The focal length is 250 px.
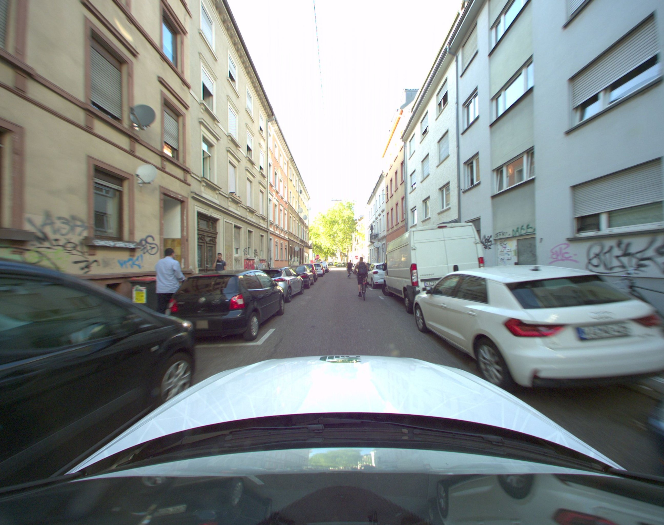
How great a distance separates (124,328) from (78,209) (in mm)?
5778

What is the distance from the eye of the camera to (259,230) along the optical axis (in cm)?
1915

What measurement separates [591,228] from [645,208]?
1.07m

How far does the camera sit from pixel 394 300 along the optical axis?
10156mm

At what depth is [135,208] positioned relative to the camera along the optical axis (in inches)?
292

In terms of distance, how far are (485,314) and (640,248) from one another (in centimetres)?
445

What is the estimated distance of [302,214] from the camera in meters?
43.0

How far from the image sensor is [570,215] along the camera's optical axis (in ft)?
20.7

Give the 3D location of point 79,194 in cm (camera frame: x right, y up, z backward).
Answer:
(-605, 155, -583)

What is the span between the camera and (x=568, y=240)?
6312 millimetres

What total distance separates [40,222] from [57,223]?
0.27 metres

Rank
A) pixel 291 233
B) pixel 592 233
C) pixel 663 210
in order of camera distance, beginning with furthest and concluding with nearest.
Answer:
pixel 291 233 → pixel 592 233 → pixel 663 210

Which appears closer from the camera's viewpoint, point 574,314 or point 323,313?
point 574,314

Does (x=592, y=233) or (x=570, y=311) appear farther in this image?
(x=592, y=233)

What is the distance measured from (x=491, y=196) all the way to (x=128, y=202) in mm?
12115

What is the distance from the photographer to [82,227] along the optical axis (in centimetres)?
588

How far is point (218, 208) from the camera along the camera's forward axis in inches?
487

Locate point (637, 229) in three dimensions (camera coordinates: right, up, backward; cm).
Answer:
(603, 62, -498)

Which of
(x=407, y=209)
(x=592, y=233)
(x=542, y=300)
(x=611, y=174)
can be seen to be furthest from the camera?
(x=407, y=209)

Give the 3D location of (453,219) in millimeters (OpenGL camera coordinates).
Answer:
(5891, 2087, -12535)

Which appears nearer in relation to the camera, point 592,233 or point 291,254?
point 592,233

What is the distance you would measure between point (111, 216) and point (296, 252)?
27.0m

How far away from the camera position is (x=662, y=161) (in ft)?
14.6
